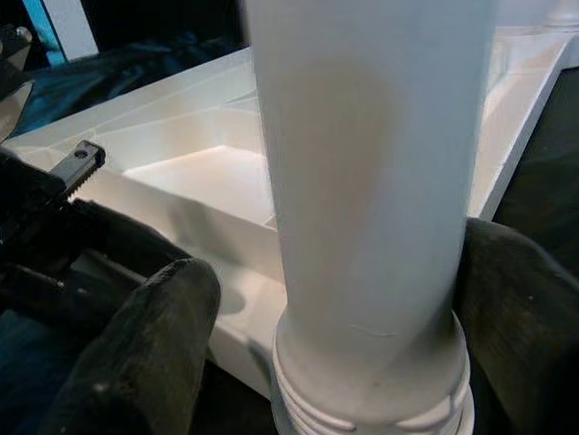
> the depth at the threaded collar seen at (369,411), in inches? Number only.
3.4
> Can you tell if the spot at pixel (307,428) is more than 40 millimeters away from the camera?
yes
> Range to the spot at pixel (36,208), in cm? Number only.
13.2
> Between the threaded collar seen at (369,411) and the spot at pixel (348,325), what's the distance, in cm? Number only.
2.3
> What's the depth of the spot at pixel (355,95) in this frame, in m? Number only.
0.057
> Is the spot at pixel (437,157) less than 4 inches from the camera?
yes
